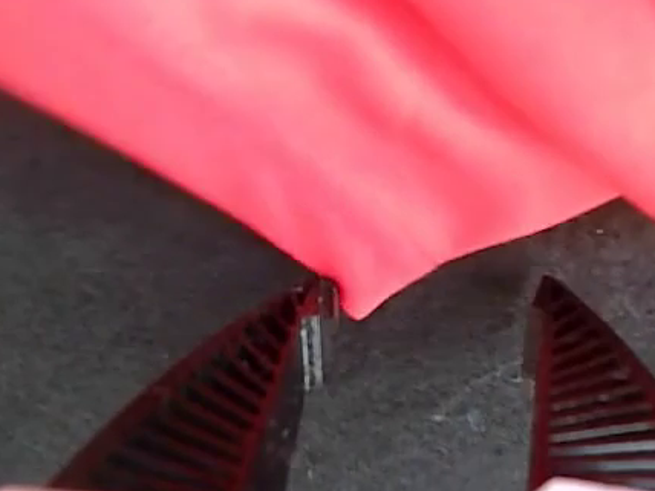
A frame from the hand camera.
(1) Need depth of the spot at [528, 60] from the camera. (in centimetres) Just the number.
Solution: 10.0
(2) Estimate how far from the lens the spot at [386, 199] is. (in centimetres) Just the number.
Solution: 11.8
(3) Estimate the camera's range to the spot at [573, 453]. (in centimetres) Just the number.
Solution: 8.7
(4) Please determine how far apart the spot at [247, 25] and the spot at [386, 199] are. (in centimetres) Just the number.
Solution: 3.7
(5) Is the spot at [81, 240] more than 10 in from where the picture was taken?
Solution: Nope.
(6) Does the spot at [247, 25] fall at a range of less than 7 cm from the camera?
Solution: Nope.
